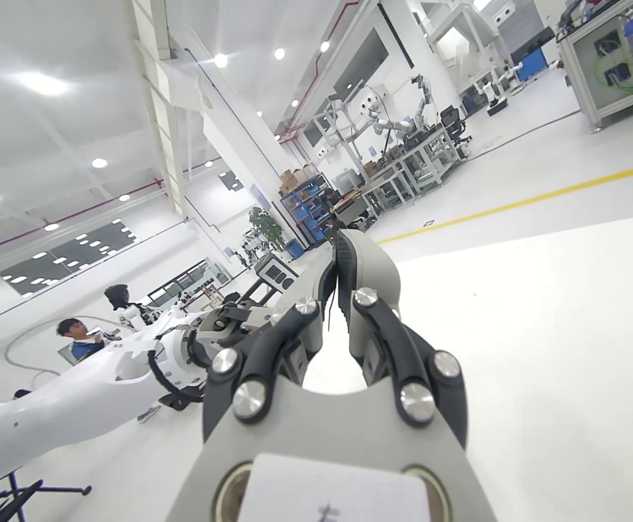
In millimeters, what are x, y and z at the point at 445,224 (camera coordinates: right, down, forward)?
(1210, -218, 2419)

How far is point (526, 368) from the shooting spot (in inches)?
11.07

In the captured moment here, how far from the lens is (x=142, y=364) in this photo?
29.6cm

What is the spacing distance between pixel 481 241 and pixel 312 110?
7.434 m

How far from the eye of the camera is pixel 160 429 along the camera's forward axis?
2306mm

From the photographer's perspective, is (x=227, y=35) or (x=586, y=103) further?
(x=227, y=35)

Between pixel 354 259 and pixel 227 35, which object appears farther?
pixel 227 35

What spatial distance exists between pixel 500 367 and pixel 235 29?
6.522 m

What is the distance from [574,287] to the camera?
0.325m

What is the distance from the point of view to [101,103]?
4.321m

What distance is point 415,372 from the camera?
6.2 centimetres

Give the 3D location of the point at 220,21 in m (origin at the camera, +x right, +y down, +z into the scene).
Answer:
(-2.180, -4.231, 4.189)

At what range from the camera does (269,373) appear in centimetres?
6.3

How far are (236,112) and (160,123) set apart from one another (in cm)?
210.8

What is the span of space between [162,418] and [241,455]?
3629 millimetres

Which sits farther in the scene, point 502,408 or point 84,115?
point 84,115

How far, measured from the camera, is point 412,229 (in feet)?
9.299
